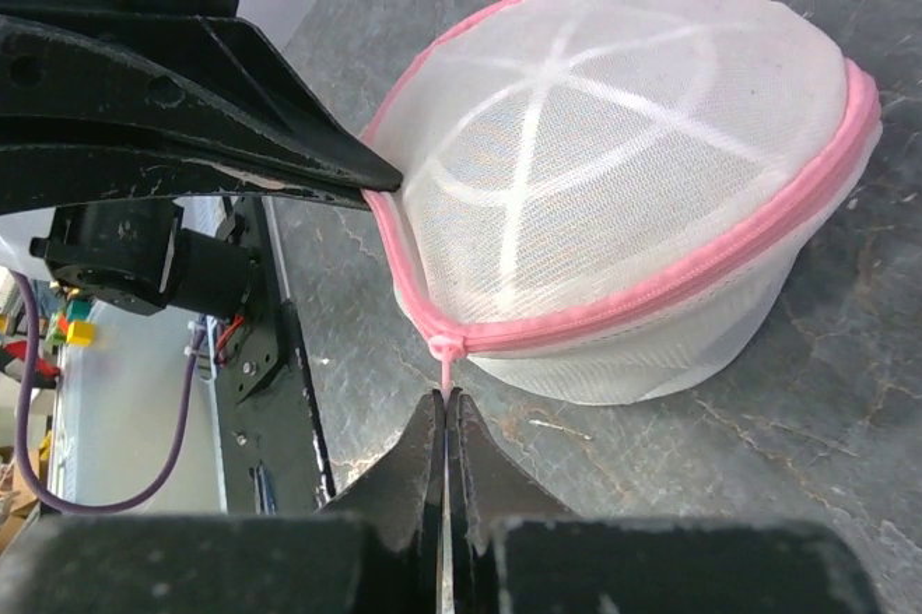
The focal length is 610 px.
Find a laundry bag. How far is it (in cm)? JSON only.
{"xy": [628, 140], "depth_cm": 14.7}
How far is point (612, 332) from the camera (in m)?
0.145
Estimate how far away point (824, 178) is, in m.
0.131
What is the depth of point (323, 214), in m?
0.459
